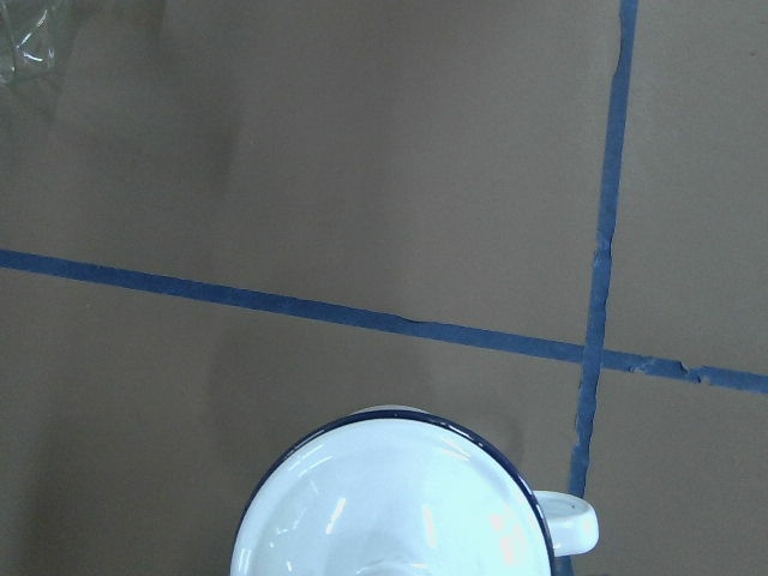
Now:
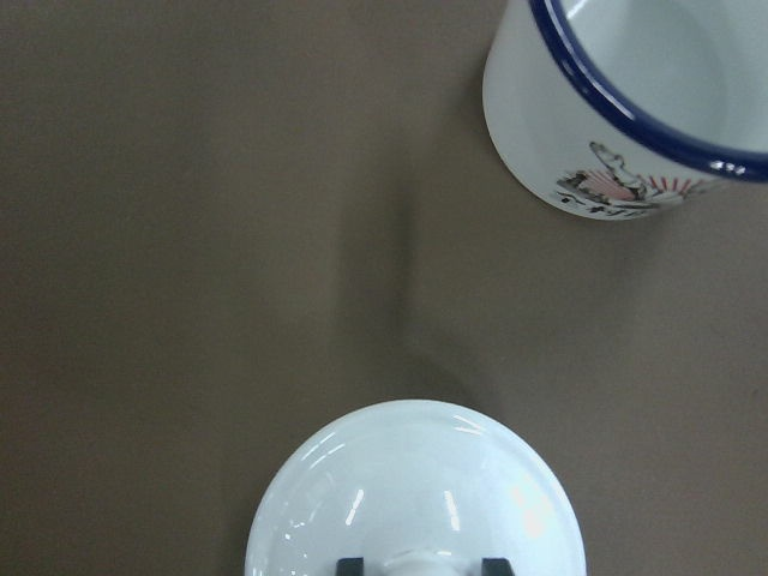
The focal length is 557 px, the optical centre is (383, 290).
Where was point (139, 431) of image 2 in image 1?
out of view
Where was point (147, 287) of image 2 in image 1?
out of view
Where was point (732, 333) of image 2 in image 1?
out of view
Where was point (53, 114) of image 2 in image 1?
out of view
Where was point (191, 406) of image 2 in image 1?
out of view
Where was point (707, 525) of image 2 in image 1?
out of view
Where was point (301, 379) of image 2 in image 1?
out of view
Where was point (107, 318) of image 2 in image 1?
out of view
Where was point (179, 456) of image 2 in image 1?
out of view
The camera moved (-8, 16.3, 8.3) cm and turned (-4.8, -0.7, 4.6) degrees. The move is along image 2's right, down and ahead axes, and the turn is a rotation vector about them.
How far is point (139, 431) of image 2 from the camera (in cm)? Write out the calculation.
Match in image 1: out of view, so can't triangulate
Depth: about 21.1 cm
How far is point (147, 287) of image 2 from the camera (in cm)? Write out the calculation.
Match in image 1: out of view, so can't triangulate
Depth: about 21.3 cm
